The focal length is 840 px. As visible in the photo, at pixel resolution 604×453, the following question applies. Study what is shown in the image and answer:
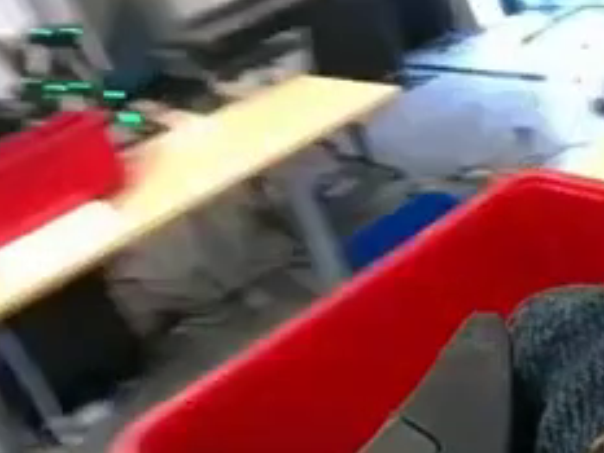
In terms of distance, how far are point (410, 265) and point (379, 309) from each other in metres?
0.061

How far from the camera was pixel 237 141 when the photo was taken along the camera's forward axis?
277.4 cm

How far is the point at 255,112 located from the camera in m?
3.005

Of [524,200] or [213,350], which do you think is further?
[213,350]

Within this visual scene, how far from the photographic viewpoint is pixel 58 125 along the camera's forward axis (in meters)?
2.692

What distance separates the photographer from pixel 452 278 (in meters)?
0.976

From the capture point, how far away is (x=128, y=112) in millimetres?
3448

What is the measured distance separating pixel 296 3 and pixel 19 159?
127.4cm

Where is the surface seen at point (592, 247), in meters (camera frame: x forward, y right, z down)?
(0.937, 0.338, 0.024)

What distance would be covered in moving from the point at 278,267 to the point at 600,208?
270.5 cm

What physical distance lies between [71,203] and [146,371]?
0.856 metres

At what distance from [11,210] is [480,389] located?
2.720 metres

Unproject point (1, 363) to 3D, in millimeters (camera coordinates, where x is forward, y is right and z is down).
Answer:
(3062, -1000, 466)

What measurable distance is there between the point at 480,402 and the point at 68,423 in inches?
127.76

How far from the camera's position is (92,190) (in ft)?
8.978

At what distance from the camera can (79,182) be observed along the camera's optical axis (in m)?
2.718

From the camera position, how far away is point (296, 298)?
331.3cm

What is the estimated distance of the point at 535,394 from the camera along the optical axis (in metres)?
0.086

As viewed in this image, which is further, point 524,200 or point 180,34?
point 180,34

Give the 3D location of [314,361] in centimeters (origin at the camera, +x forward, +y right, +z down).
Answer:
(91.6, 1.8, 14.5)
